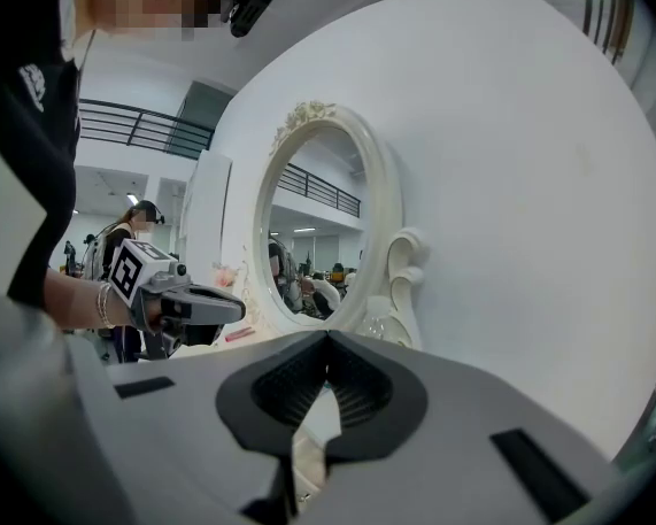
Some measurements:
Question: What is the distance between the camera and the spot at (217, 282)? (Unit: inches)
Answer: ~25.9 inches

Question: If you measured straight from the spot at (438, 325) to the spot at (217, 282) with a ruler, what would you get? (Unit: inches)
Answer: ~29.8 inches

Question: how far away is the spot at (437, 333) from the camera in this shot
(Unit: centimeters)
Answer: ~26.8 centimeters

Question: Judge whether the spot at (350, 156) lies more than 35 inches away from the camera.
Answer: No

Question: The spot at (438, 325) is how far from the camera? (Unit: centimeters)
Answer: ~26.6 centimeters

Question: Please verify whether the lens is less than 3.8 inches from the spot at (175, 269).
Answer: No

